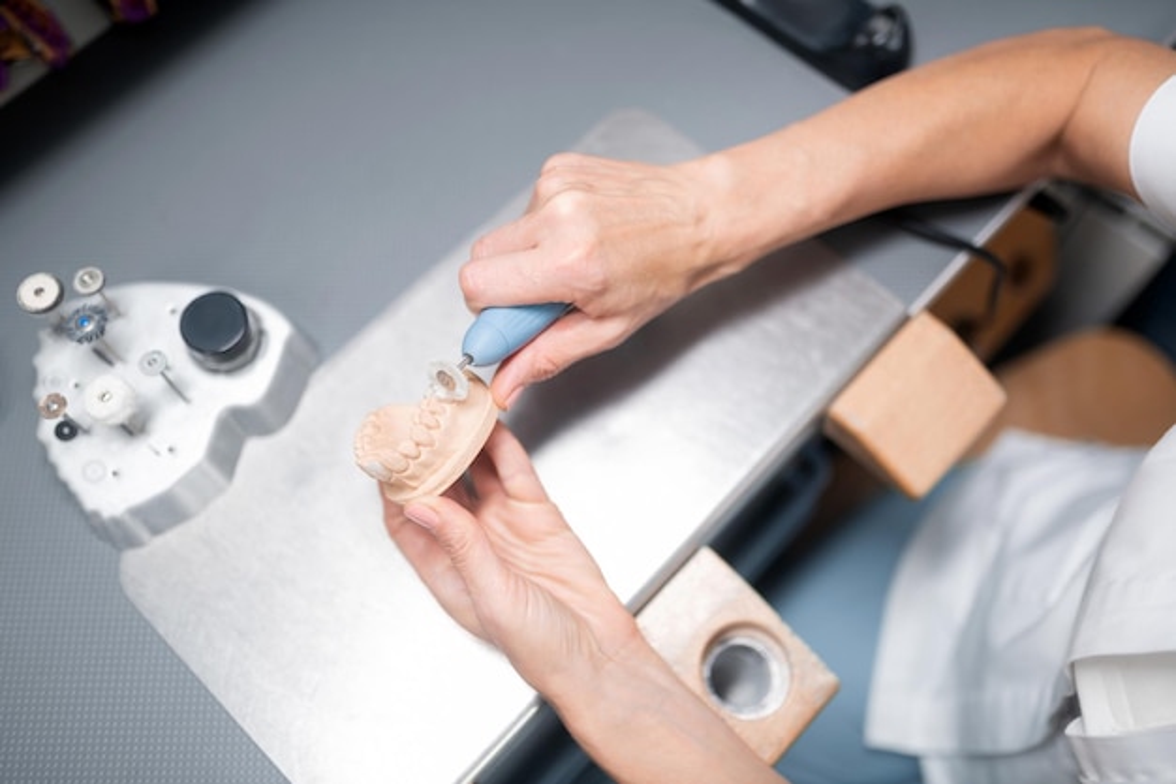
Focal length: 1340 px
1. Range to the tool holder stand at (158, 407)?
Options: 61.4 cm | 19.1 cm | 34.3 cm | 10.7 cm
61.4 cm
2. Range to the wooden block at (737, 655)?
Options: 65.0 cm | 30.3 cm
65.0 cm
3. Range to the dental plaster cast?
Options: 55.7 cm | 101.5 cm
55.7 cm
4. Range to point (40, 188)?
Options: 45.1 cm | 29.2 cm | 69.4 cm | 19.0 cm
69.4 cm
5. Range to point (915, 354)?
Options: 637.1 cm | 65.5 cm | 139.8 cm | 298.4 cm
65.5 cm
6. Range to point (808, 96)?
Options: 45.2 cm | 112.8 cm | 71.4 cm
71.4 cm
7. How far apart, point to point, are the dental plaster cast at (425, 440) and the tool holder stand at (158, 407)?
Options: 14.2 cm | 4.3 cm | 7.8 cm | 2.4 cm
14.2 cm
